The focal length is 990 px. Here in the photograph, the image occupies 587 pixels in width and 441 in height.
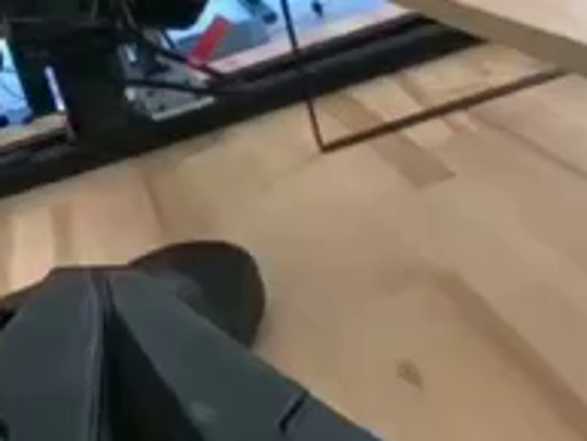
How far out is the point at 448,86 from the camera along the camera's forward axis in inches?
28.86

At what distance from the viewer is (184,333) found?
90mm

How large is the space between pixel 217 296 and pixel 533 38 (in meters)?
0.183

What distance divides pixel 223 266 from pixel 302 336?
0.049m

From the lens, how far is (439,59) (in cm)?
79.5

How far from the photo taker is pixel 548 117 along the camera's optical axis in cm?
64.8

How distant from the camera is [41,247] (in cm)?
64.2

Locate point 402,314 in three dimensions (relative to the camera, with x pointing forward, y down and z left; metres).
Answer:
(0.484, 0.042, -0.045)

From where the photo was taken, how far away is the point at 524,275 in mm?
494

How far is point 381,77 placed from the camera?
0.787 m

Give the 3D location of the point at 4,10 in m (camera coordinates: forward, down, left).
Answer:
(0.543, -0.119, 0.163)

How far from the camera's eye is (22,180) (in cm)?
74.4

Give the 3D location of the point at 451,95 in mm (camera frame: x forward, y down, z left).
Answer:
(719, -86, -101)

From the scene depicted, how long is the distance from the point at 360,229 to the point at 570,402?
184 millimetres

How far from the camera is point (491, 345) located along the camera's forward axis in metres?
0.450
